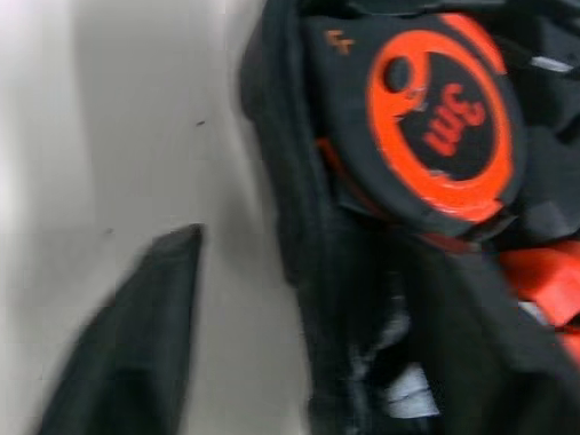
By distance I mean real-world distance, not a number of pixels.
est. distance point (356,160) to point (195,197): 4 cm
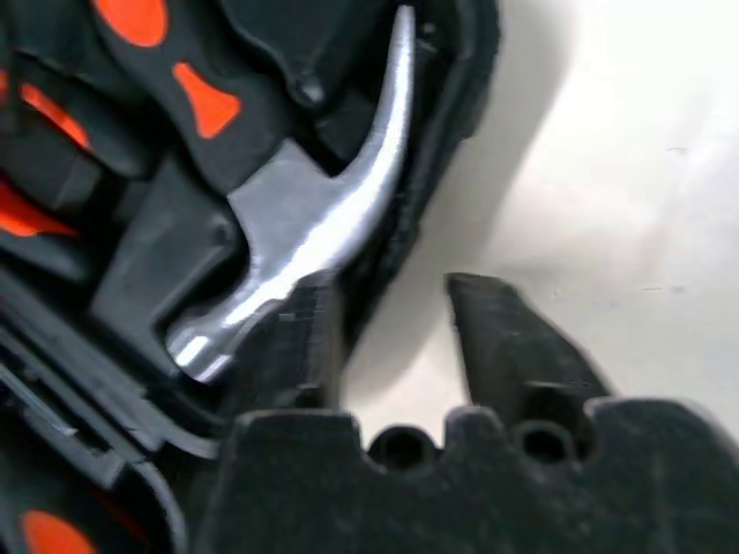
est. distance point (40,329) to point (404,98): 12 cm
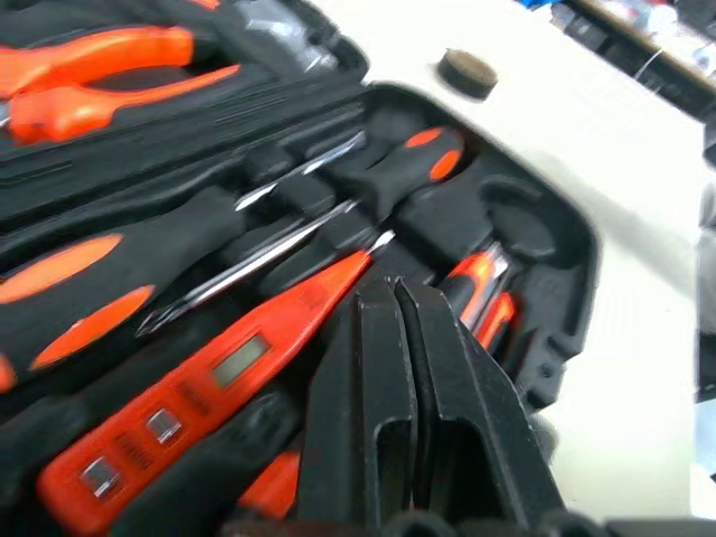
est. distance point (196,258) to point (368,167): 8 cm
